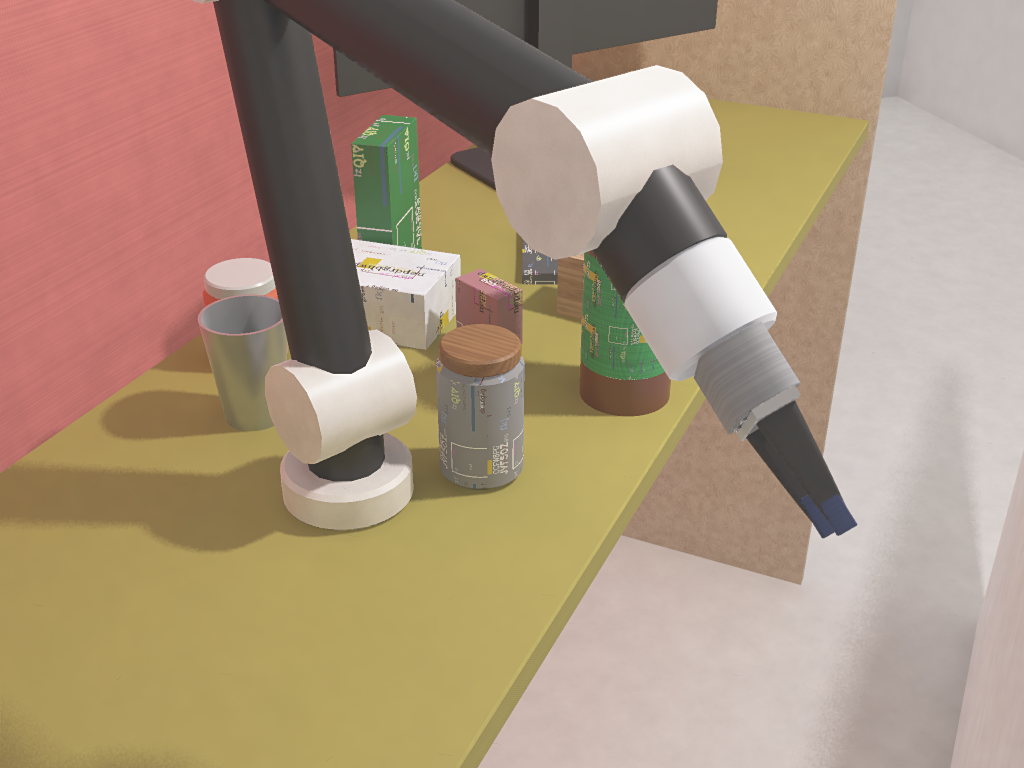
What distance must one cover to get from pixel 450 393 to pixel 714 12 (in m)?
1.013

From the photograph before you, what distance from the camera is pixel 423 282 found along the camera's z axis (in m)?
1.229

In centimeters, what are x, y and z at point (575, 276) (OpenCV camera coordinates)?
(6.8, -11.4, 127.5)

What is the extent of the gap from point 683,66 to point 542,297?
0.785m

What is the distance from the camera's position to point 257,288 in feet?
3.796

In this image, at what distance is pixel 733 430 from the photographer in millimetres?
638

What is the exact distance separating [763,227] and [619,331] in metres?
0.504

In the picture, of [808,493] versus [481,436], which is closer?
[808,493]

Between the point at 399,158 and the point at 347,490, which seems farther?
the point at 399,158

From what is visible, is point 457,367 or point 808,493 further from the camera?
point 457,367

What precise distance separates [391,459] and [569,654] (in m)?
1.268

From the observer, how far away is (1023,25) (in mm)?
4271

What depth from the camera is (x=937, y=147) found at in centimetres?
450.0

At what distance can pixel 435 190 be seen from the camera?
1.617 meters

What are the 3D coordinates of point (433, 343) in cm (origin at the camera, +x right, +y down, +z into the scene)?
(-8.2, -4.2, 125.1)

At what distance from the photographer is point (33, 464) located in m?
1.059

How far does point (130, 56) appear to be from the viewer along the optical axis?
1326mm
